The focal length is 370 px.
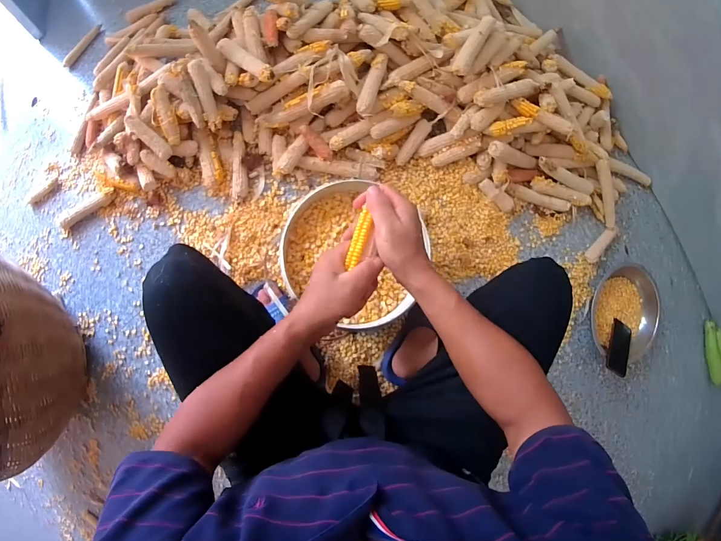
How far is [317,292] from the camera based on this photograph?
16.49 inches

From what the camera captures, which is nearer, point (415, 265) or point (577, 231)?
point (415, 265)

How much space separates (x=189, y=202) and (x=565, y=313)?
83.3cm

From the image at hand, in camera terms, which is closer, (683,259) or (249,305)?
(249,305)

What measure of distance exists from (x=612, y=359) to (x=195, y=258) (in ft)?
3.250

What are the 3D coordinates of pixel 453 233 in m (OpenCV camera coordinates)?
(0.219, -0.088, 0.865)

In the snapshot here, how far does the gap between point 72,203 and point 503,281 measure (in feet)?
3.602

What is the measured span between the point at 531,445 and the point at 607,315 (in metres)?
0.794

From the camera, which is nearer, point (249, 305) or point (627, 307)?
point (249, 305)

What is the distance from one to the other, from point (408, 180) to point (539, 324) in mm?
543

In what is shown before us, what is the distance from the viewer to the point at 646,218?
964mm

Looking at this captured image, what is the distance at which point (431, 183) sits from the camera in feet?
2.901

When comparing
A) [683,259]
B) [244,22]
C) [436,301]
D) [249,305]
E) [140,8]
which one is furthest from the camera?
[683,259]

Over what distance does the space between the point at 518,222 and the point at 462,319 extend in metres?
0.605

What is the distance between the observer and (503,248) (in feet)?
2.903

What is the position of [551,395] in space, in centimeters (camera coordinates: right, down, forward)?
(20.4, 13.8, 34.8)

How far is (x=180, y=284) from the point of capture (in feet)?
1.327

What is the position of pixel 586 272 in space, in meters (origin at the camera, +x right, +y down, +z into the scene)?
(0.633, 0.012, 0.914)

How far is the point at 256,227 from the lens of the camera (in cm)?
83.8

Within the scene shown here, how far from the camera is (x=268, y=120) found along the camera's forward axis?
2.606 ft

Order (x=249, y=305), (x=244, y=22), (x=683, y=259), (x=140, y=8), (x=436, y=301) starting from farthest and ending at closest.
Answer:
1. (x=683, y=259)
2. (x=140, y=8)
3. (x=244, y=22)
4. (x=249, y=305)
5. (x=436, y=301)

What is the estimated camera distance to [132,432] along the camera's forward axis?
2.553 feet

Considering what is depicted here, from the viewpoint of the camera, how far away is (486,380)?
0.391 metres
